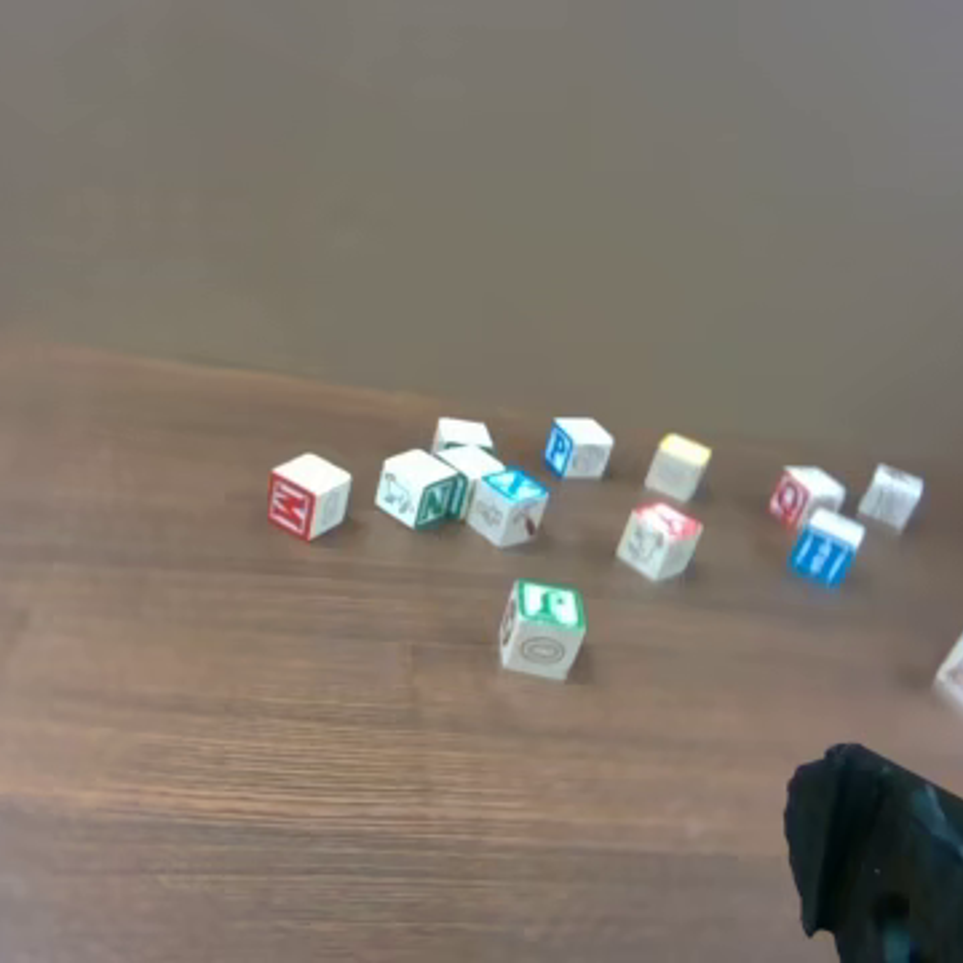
From the end effector fingertips to the green-faced cube at <423, 485> it is 369 mm.
